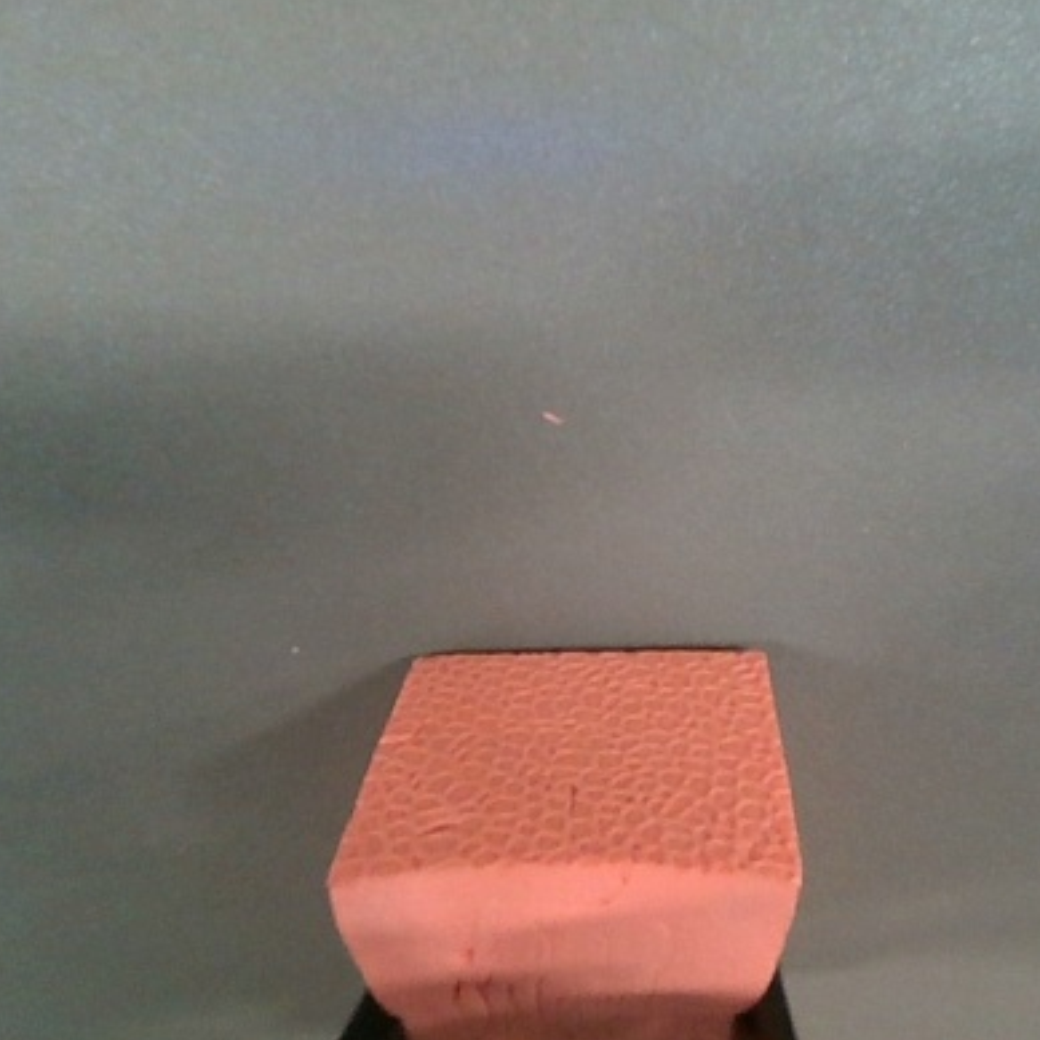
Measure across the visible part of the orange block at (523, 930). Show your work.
True size ≈ 5.4 cm
Opposite edges: (340, 930), (787, 930)
Size in the image = 787 - 340 = 447 px
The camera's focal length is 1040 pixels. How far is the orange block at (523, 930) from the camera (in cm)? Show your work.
Depth = focal length * true size / size in the image = 1040 * 5.4 / 447 = 12.6 cm
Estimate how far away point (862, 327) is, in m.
0.163
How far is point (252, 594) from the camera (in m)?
0.175
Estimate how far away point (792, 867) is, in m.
0.124
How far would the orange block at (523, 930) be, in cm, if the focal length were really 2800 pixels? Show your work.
Depth = focal length * true size / size in the image = 2800 * 5.4 / 447 = 33.8 cm
